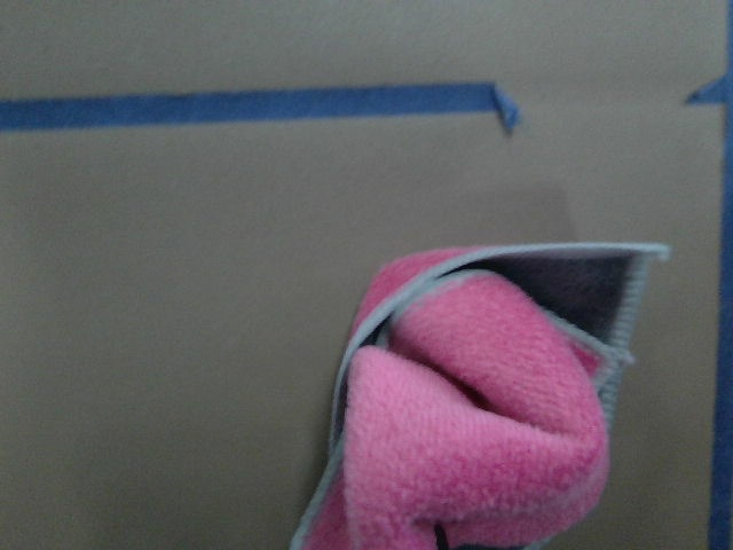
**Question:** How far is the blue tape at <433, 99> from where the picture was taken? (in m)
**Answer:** 0.178 m

